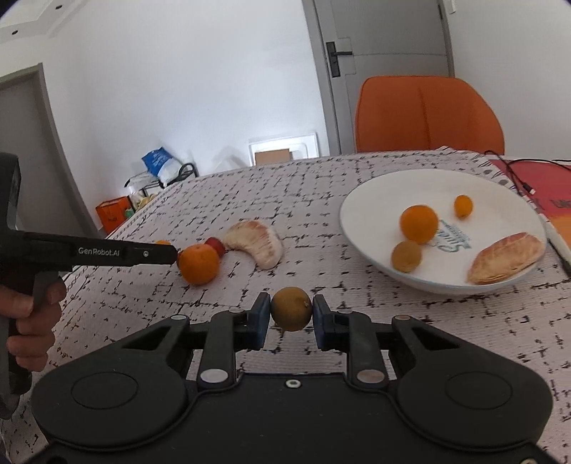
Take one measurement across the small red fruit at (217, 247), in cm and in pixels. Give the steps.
Actual size: about 2.5 cm
Edges: (208, 238), (224, 253)
Size in the image = sqrt((224 - 208)^2 + (253 - 238)^2) = 22 px
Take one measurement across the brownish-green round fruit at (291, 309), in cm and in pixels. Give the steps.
Actual size: about 2.2 cm
Edges: (291, 287), (291, 331)
Size in the image = 331 - 287 = 44 px
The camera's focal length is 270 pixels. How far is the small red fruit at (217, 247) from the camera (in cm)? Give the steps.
Depth = focal length * actual size / size in the image = 270 * 2.5 / 22 = 30.7 cm
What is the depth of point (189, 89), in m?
1.576
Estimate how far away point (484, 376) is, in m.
0.047
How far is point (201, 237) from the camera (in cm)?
32.6
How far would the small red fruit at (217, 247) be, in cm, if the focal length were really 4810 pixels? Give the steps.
Depth = focal length * actual size / size in the image = 4810 * 2.5 / 22 = 546.6 cm
